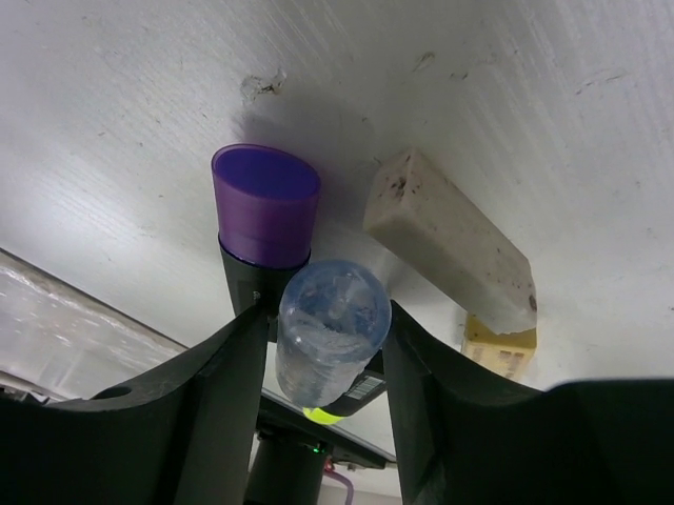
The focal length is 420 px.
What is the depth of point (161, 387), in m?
0.07
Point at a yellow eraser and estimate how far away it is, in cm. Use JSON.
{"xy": [503, 355], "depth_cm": 13.9}
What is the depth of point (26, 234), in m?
0.18
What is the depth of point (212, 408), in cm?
7.1
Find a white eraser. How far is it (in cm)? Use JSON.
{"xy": [419, 216], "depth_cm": 8.5}
